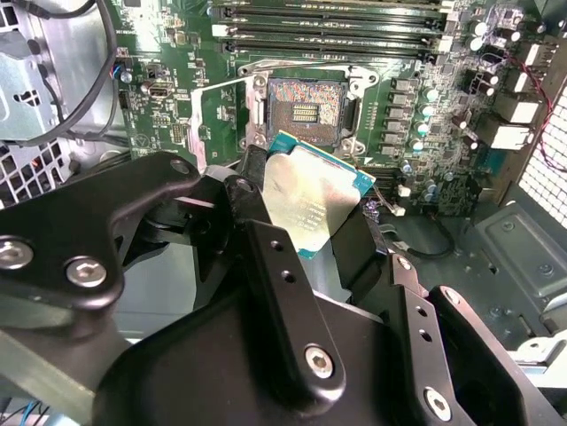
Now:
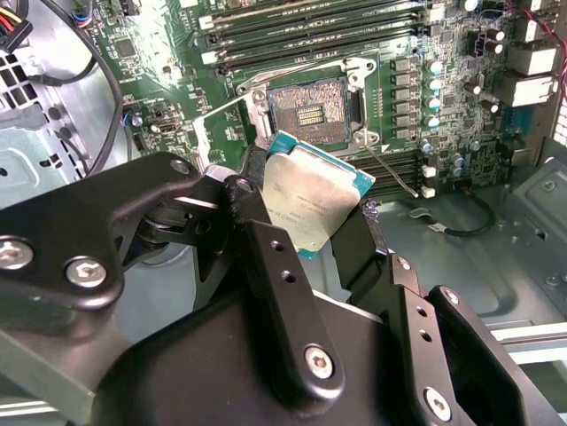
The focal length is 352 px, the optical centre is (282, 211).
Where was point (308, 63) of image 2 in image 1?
[315, 61]
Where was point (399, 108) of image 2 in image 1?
[389, 125]
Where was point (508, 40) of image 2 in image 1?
[499, 86]
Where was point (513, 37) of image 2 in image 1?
[503, 84]
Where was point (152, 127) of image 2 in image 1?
[142, 87]
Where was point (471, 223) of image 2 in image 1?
[432, 247]
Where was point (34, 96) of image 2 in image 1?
[15, 22]
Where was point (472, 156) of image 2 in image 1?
[444, 185]
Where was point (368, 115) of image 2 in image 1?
[360, 126]
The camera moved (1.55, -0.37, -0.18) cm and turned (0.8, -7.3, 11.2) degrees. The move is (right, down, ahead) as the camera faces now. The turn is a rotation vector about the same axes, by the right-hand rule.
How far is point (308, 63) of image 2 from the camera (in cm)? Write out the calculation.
In image 1: (315, 61)
Lens distortion: small
Without the rotation = (315, 61) rotated by (-0.8, 7.3, -11.2) degrees = (331, 57)
Parallax in x = 331 − 308 = 23 px
Pixels from centre = 331 − 282 = 49 px
Depth = (focal length × move right − pixels from centre × move ahead) ÷ parallax = (352 × 1.55 − 49 × (-0.18)) ÷ 23 = (545.6 − (-8.82)) ÷ 23 = 554.42 ÷ 23 = 24.1 cm
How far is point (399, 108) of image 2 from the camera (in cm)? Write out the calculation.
In image 1: (389, 125)
Lens distortion: small
Without the rotation = (389, 125) rotated by (-0.8, 7.3, -11.2) degrees = (420, 102)
Parallax in x = 420 − 399 = 21 px
Pixels from centre = 420 − 282 = 138 px
Depth = (focal length × move right − pixels from centre × move ahead) ÷ parallax = (352 × 1.55 − 138 × (-0.18)) ÷ 21 = (545.6 − (-24.84)) ÷ 21 = 570.44 ÷ 21 = 27.2 cm
